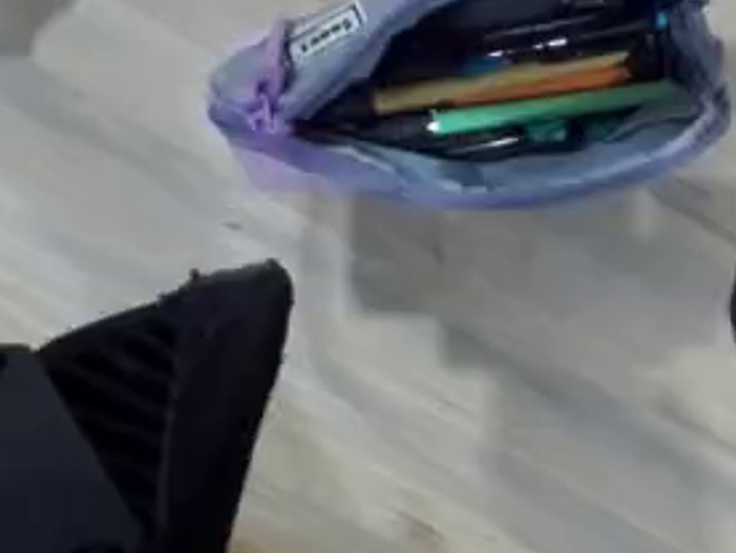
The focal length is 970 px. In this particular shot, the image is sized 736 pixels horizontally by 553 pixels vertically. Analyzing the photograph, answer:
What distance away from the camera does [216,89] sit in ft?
1.381

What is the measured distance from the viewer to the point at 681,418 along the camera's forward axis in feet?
1.552

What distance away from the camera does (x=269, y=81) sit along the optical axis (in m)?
0.378

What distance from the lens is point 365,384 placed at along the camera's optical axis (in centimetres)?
48.3

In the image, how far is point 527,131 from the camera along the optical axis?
41.8 cm

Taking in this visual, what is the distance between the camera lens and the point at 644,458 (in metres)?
0.479

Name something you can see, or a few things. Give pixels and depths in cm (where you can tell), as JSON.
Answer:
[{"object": "green pen", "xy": [538, 110], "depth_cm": 41.3}, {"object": "bag", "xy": [442, 158]}]

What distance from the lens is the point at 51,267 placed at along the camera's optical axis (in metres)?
0.484

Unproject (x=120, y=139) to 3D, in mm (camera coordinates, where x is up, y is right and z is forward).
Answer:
(64, -113, 469)

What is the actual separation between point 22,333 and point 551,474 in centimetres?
26.4

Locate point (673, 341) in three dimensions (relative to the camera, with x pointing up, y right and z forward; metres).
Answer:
(-0.032, 0.150, 0.466)

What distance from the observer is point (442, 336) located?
0.475m

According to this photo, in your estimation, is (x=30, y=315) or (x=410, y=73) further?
(x=30, y=315)

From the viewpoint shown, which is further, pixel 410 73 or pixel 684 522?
pixel 684 522

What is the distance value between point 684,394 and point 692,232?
0.269 ft

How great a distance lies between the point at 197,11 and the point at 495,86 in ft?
0.471

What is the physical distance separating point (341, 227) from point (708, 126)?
7.15 inches
